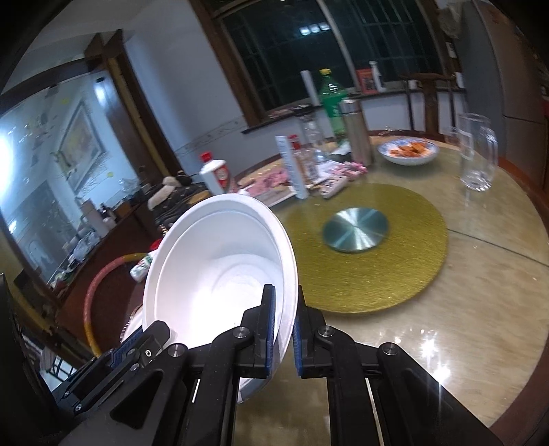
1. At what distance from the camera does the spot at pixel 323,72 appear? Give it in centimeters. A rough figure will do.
58
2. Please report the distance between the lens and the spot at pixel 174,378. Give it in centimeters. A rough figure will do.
5
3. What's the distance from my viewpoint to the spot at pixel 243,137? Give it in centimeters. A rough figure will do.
167
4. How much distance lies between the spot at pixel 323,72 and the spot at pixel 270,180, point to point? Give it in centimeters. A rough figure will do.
47
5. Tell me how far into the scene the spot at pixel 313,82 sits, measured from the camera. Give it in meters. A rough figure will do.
1.27
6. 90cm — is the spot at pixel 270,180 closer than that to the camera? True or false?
true
